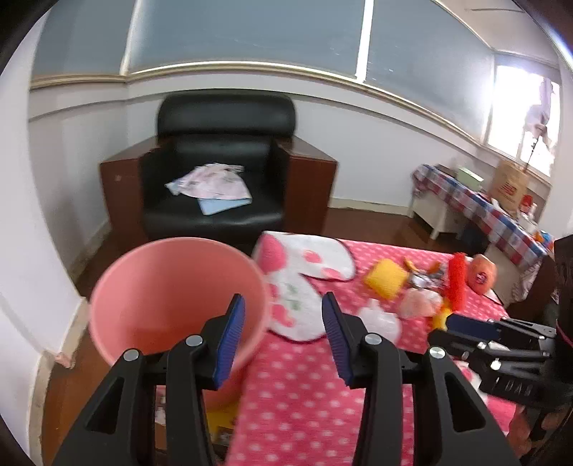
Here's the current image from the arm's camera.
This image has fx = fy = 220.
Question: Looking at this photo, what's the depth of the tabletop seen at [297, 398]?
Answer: 0.177 m

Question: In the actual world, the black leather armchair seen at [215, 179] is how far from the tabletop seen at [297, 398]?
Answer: 0.860 m

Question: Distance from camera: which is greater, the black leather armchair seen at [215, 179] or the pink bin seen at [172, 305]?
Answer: the black leather armchair

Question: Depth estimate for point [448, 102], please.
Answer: 1.217 m

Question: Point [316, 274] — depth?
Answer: 0.335 m

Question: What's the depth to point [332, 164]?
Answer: 0.750 m

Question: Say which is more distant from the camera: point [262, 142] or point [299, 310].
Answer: point [262, 142]

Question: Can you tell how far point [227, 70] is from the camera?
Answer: 0.996 m

